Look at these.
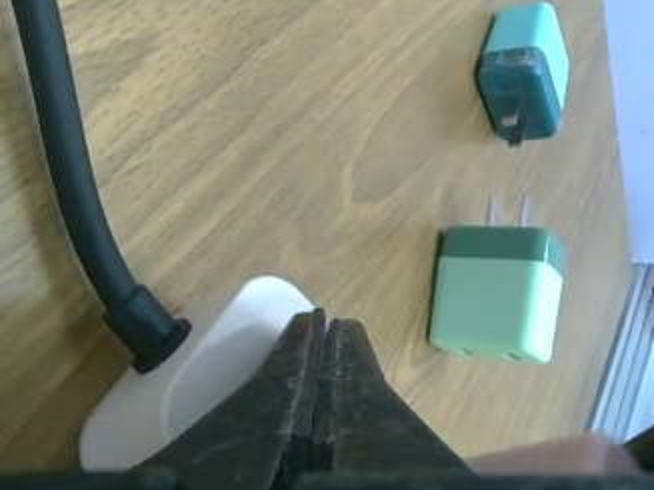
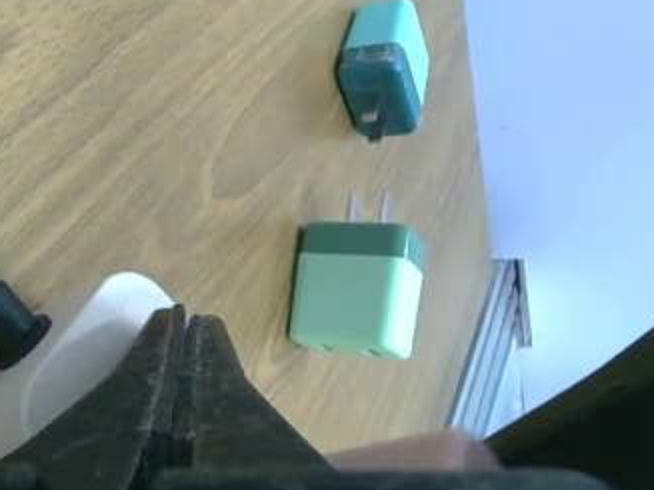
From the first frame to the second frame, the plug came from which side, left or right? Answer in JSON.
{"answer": "right"}
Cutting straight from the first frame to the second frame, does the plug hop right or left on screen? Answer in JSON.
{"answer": "left"}
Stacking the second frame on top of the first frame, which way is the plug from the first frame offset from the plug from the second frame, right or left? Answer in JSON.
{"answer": "right"}
